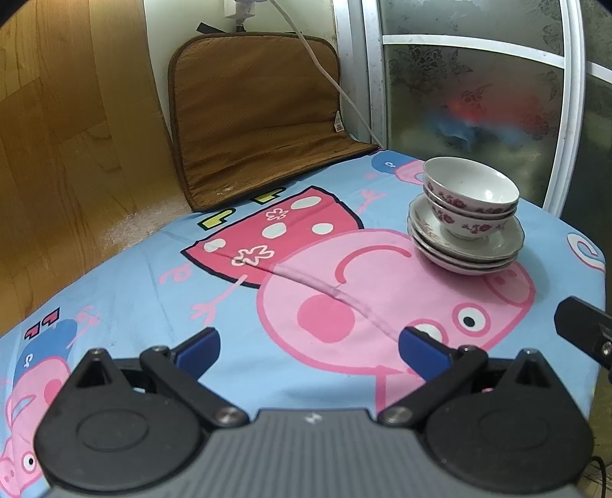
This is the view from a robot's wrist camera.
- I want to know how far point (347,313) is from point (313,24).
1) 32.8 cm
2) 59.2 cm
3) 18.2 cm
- 2)
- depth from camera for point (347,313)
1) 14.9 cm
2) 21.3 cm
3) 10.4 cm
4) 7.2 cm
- 2)
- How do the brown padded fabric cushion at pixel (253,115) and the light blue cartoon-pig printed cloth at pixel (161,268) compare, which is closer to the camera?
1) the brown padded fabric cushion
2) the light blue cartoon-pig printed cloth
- 2)
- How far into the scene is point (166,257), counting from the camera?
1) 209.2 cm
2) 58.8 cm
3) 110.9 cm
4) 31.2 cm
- 4)
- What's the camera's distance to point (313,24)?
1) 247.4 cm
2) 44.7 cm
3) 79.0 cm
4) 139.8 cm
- 2)
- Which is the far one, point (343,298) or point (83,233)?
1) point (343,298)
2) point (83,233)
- 2)
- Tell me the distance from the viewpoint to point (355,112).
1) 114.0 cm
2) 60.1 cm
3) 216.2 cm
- 2)
